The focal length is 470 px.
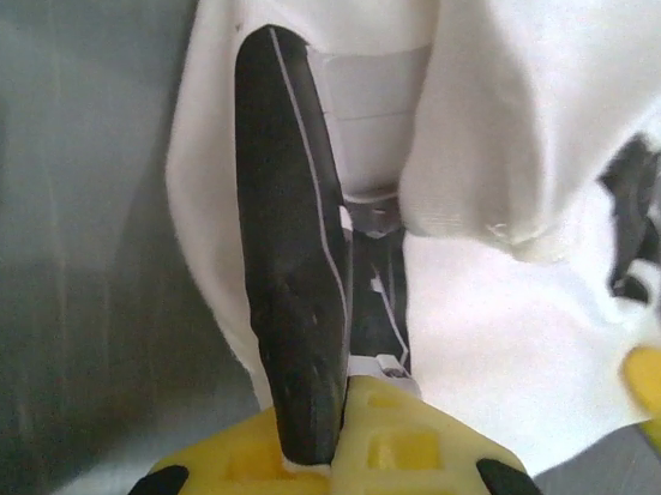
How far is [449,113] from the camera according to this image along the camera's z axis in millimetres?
101

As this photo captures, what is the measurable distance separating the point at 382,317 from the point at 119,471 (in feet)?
0.203

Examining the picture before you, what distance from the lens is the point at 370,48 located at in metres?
0.099

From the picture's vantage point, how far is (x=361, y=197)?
106mm

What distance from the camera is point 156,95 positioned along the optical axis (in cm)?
8.8

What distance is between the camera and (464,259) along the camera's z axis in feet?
0.413

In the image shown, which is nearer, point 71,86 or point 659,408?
point 71,86

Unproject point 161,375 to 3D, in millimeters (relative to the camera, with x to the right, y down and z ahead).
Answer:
(-35, 26, 97)

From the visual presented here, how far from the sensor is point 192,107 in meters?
0.089

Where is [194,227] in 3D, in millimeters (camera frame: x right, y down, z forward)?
(-27, -4, 93)

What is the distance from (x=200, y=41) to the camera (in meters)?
0.088

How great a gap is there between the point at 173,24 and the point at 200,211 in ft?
0.118

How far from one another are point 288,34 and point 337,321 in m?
0.051

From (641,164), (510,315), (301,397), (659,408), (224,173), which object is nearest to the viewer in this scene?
(301,397)

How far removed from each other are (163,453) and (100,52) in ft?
0.262

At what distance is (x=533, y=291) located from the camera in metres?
0.143

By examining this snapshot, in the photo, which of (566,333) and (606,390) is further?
(606,390)

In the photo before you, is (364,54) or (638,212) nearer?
(364,54)

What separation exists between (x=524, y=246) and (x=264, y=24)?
0.220 feet

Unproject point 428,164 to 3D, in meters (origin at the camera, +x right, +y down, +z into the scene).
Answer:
(0.021, -0.018, 0.103)

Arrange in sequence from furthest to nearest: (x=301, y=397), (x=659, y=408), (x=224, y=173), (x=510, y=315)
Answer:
(x=659, y=408), (x=510, y=315), (x=224, y=173), (x=301, y=397)

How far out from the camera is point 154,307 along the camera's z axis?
0.306 ft
